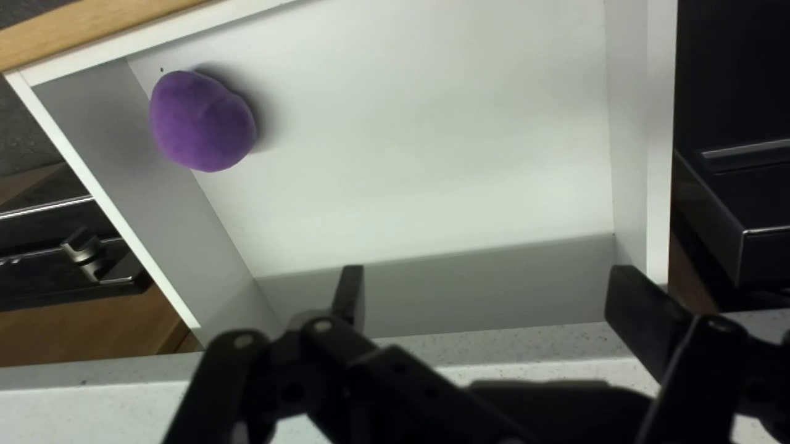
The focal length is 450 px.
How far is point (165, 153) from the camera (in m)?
0.339
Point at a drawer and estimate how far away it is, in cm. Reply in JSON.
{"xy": [457, 164], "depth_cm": 38.0}
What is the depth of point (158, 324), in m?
0.447
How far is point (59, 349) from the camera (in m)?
0.461
